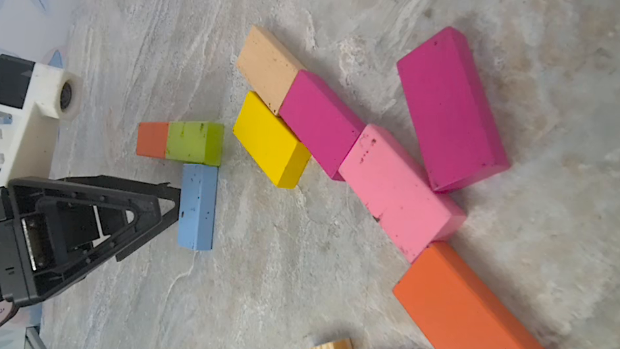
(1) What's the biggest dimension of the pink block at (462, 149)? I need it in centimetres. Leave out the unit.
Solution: 6.3
